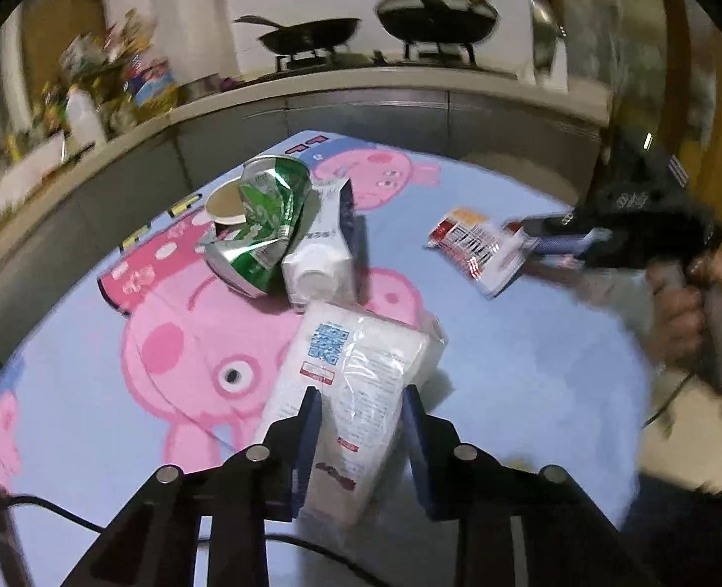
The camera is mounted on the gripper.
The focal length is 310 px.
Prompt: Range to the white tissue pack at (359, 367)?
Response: Close to 13.0 centimetres.

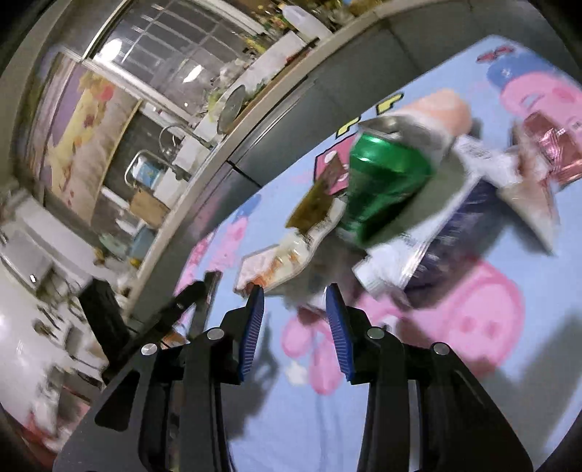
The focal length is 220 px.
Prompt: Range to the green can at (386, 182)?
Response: Close to 11.1 centimetres.

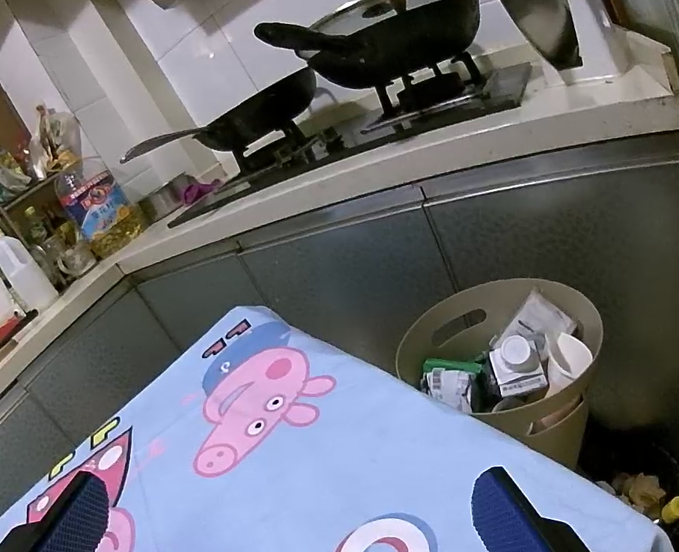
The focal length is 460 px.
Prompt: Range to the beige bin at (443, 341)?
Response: Close to 53.0 centimetres.

